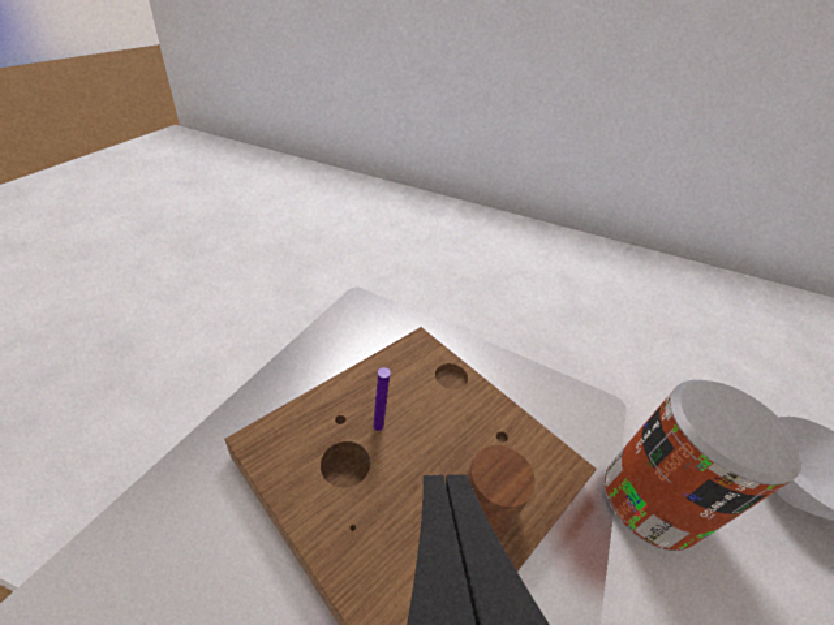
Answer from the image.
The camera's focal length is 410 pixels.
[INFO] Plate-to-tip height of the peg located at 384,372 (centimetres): 6 cm
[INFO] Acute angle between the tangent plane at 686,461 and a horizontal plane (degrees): 90°
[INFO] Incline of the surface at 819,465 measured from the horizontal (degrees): 52°
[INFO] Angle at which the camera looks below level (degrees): 41°
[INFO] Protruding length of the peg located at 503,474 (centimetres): 4 cm
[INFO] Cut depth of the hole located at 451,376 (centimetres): 1 cm
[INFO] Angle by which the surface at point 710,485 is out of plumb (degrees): 0°
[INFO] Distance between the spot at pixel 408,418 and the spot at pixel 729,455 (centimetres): 21 cm
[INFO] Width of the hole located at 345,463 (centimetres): 4 cm
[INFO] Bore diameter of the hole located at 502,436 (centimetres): 1 cm
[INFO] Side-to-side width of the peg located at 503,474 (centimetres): 4 cm
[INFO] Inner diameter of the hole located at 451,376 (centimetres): 3 cm
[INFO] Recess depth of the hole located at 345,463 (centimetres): 2 cm
